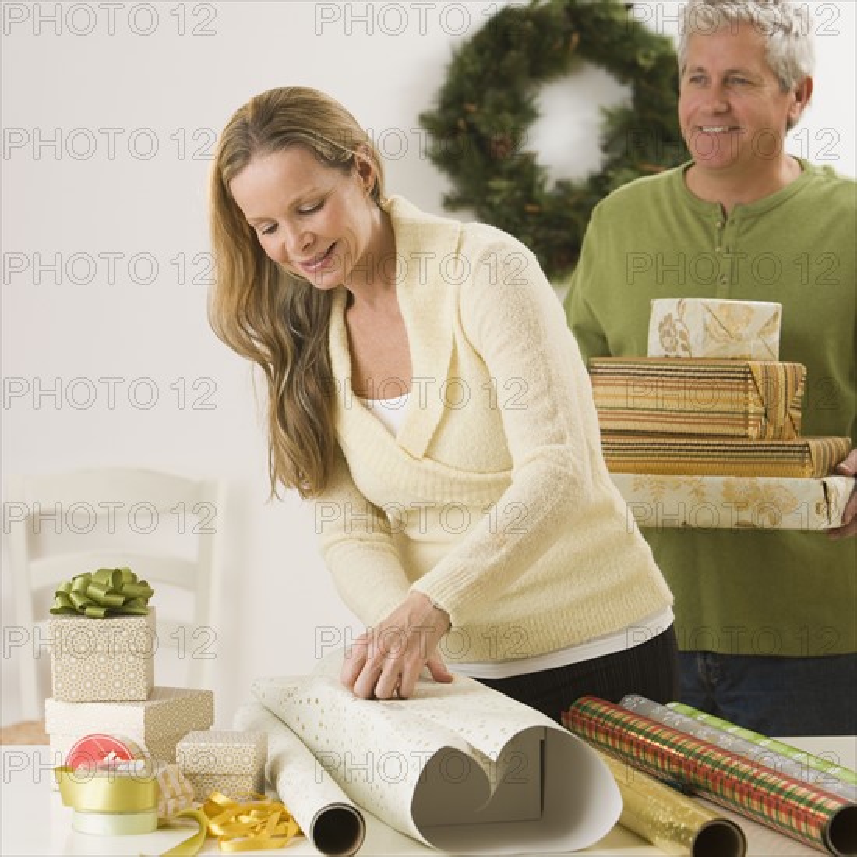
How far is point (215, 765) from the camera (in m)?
2.96
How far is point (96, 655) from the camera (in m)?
3.02
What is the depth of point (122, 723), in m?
3.02
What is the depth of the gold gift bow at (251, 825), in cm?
287.7
